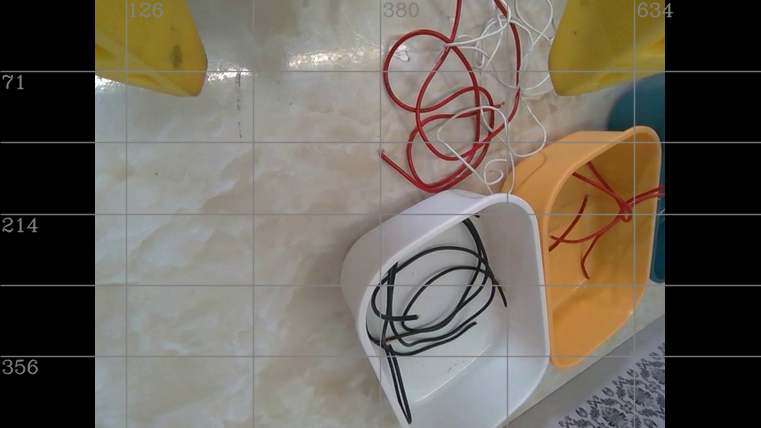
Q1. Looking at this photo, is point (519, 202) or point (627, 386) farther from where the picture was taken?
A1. Point (627, 386)

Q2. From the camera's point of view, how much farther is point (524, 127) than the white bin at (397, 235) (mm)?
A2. 86 mm

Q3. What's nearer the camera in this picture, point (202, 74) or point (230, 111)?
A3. Point (202, 74)

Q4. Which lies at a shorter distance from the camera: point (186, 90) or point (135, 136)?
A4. Point (186, 90)

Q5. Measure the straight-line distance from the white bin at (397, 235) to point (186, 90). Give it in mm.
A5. 173 mm

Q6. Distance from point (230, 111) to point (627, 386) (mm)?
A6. 638 mm

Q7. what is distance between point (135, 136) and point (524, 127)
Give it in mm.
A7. 306 mm

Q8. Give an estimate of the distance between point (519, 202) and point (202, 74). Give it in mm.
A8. 224 mm

